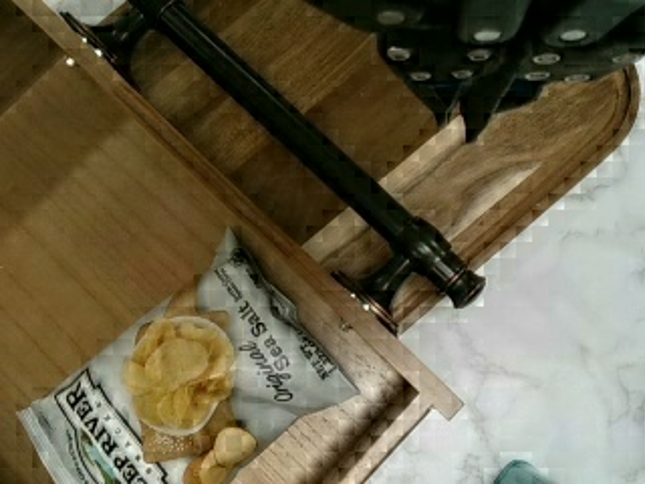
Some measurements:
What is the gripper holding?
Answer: Nothing that can be seen
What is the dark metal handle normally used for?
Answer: It is used for gripping and carrying the tray.
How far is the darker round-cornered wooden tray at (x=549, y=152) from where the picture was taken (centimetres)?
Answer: 42.9 centimetres
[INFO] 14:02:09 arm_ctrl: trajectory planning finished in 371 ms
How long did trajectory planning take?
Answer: 371 ms
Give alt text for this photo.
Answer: A bag of sea salt chips lies in a wooden tray with a dark handle, beside a darker wooden tray on a white marbled surface.
